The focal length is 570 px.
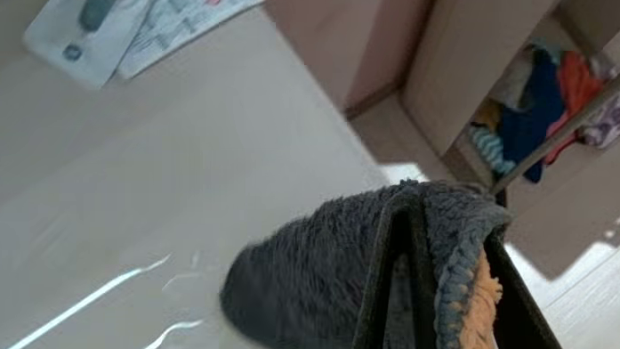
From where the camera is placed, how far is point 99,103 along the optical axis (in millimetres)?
470

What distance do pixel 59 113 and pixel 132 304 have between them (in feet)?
0.51

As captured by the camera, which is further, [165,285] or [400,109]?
[400,109]

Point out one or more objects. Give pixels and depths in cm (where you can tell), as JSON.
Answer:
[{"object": "counter", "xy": [43, 264], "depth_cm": 43.6}, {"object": "towel", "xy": [470, 328]}]

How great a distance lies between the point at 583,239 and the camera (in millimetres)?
1196

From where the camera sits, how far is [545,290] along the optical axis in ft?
3.83

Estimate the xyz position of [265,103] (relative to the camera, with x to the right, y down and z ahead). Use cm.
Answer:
(-3.3, -5.4, 46.5)

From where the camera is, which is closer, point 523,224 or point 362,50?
point 362,50

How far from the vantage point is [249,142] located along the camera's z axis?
1.499 ft

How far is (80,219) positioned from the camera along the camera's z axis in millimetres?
445

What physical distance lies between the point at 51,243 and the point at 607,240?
1138mm

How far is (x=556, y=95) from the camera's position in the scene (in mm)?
1069

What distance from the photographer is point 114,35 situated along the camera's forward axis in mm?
458

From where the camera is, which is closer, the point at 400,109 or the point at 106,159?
the point at 106,159

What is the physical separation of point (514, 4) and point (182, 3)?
0.45 m

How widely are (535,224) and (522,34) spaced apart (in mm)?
596

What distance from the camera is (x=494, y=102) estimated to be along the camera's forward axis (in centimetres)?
110.2

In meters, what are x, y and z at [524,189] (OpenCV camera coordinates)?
(0.479, 0.031, 1.232)
